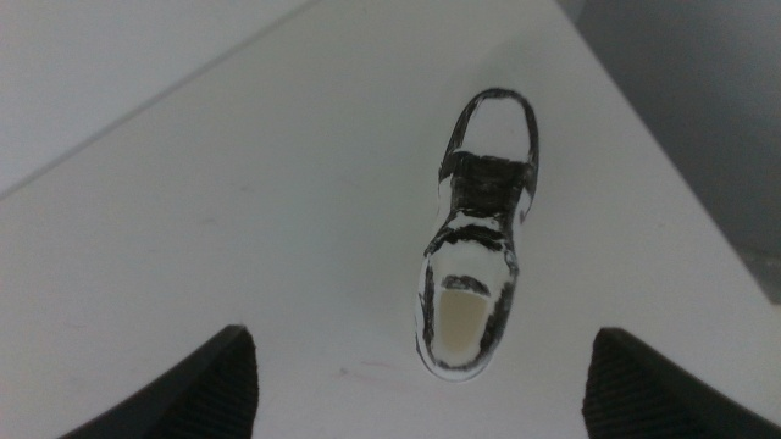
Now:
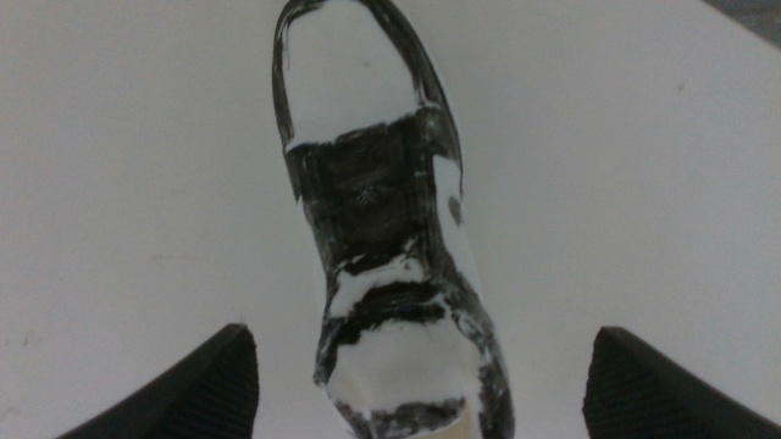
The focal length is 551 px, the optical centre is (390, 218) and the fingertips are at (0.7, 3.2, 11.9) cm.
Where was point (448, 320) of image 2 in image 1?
[502, 252]
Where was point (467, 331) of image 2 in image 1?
[509, 260]
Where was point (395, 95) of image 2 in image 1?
[519, 151]
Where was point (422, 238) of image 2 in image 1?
[504, 215]
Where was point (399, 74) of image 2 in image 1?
[525, 144]
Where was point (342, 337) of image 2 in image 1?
[448, 237]
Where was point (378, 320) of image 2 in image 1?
[469, 238]
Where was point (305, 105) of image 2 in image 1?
[473, 135]
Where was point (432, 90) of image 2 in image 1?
[535, 159]
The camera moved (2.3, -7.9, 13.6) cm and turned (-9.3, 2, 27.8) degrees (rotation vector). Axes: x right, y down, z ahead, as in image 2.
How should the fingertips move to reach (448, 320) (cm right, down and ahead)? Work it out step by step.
In image 1: (502, 252)
Lens distortion: small
With the camera's turn undone = (502, 252) rotated by (9.3, -2, -27.8) degrees = (465, 114)
Disparity in y = 114 - 320 = -206 px
Pixels from centre = 114 - 218 = -104 px
Depth = (focal length × move down - pixels from centre × move ahead) / disparity = (551 × (-7.9) - (-104) × 13.6) / (-206) = (-4352.9 - (-1414.4)) / (-206) = -2938.5 / (-206) = 14.3 cm
Right of the camera = (x - centre x) × depth / focal length = (448 - 390) × 14.3 / 551 = 1.5 cm
Down from the camera = (y - centre y) × depth / focal length = (320 - 218) × 14.3 / 551 = 2.6 cm
Offset = (right, down, depth) - fingertips = (1.5, 2.6, 14.3) - (0.7, 3.2, 11.9) = (0.8, -0.6, 2.4) cm
Between the fingers? no
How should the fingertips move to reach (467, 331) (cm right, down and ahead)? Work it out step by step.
In image 1: (509, 260)
Lens distortion: small
With the camera's turn undone = (509, 260) rotated by (9.3, -2, -27.8) degrees = (475, 118)
Disparity in y = 118 - 331 = -213 px
Pixels from centre = 118 - 218 = -100 px
Depth = (focal length × move down - pixels from centre × move ahead) / disparity = (551 × (-7.9) - (-100) × 13.6) / (-213) = (-4352.9 - (-1360)) / (-213) = -2992.9 / (-213) = 14.1 cm
Right of the camera = (x - centre x) × depth / focal length = (467 - 390) × 14.1 / 551 = 2.0 cm
Down from the camera = (y - centre y) × depth / focal length = (331 - 218) × 14.1 / 551 = 2.9 cm
Offset = (right, down, depth) - fingertips = (2.0, 2.9, 14.1) - (0.7, 3.2, 11.9) = (1.3, -0.3, 2.2) cm
Between the fingers? no
